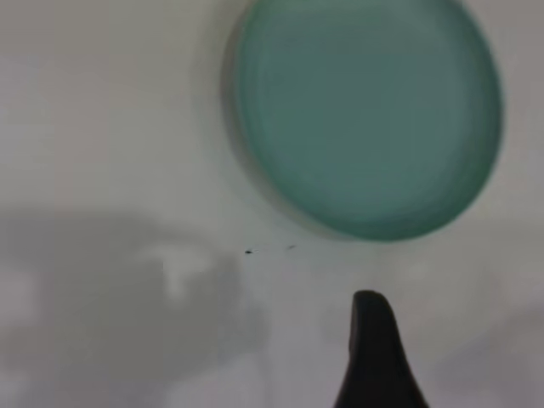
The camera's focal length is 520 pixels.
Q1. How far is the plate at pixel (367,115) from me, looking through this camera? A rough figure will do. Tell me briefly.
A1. It's 0.37 m away.

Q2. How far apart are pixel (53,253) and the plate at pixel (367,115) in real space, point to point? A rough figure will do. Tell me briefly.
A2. The distance is about 0.23 m.

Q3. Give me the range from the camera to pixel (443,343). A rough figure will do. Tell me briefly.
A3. Depth: 0.38 m.

